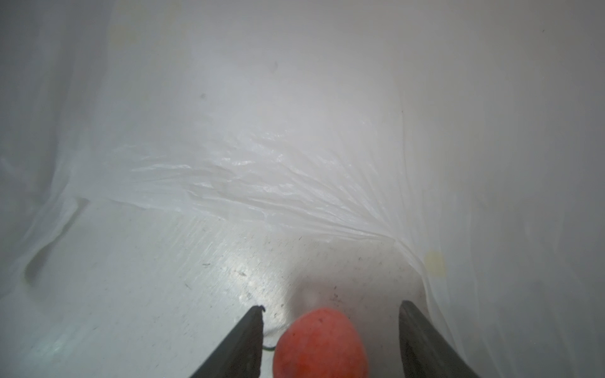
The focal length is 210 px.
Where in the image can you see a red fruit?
(321, 343)

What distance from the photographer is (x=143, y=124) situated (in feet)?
0.442

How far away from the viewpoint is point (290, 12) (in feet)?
0.456

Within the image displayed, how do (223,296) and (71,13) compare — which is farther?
(71,13)

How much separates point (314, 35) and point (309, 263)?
0.133 m

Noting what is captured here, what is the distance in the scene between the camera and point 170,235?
4.88 inches

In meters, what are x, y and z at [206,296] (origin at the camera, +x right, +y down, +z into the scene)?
(-0.058, 0.055, 0.118)

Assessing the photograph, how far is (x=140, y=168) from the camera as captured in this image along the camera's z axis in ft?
0.429

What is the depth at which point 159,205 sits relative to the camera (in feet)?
0.416

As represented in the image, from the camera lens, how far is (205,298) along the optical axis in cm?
11.8

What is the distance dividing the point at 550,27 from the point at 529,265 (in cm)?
12.9

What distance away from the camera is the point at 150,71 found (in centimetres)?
14.0

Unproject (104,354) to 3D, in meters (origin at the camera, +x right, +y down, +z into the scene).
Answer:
(-0.116, 0.086, 0.118)

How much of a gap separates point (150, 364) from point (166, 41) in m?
0.187

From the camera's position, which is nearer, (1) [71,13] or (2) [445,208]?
(2) [445,208]

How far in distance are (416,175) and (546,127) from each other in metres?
0.075

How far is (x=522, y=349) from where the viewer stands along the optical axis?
100mm
